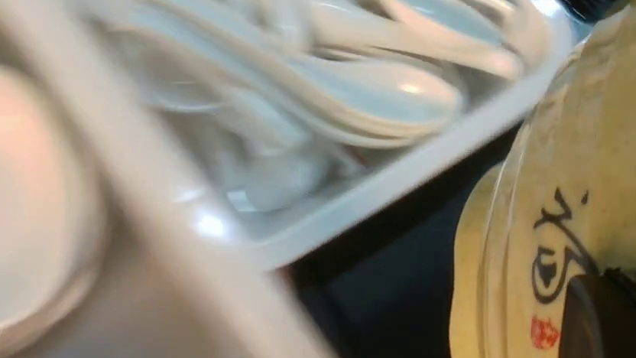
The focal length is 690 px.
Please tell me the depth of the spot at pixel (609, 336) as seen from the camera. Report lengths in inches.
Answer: 3.6
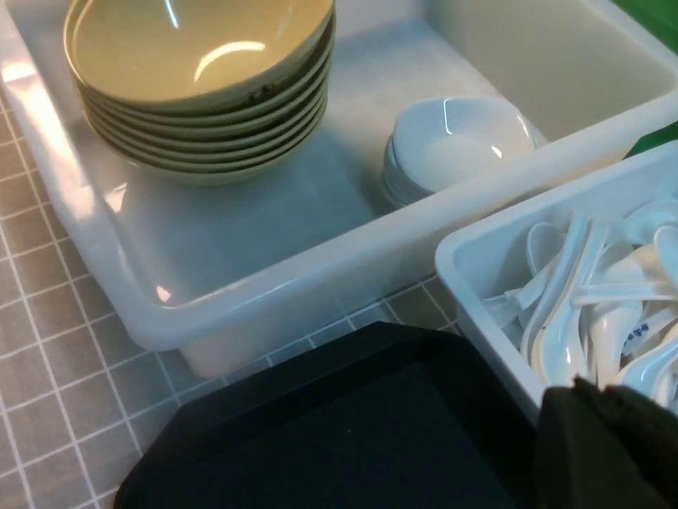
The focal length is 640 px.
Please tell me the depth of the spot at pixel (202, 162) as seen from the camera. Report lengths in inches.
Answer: 21.0
